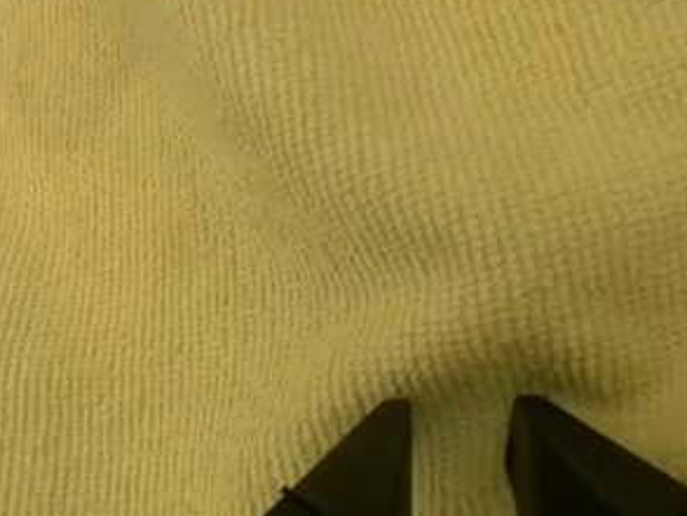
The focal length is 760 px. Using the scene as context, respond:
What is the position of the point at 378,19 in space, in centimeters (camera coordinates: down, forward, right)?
(-3.8, 12.4, 0.6)

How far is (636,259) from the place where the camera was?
0.11 m

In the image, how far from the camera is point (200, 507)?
120 mm

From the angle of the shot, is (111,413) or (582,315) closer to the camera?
(582,315)

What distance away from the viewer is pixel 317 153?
120 mm

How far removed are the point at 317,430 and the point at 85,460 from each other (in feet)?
0.14

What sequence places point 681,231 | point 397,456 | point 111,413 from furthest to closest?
1. point 111,413
2. point 681,231
3. point 397,456

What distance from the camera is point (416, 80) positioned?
12.0cm

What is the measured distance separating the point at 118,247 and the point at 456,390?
0.210ft

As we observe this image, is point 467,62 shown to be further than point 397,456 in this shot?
Yes

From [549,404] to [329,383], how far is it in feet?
0.11

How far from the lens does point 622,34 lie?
116mm

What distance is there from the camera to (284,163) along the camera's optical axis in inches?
4.84

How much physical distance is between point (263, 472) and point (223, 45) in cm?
6.9

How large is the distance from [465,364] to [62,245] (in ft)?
0.24

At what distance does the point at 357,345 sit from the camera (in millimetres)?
115

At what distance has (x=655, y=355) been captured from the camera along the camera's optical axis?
0.350ft

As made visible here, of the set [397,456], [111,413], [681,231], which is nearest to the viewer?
[397,456]

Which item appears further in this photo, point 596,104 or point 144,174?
point 144,174

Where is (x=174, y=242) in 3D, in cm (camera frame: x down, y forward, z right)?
(-0.2, 13.2, -2.9)

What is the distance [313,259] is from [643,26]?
6.2 cm

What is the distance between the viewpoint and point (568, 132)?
113 mm

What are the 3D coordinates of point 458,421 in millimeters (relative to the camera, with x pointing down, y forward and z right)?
(24, 110, 17)
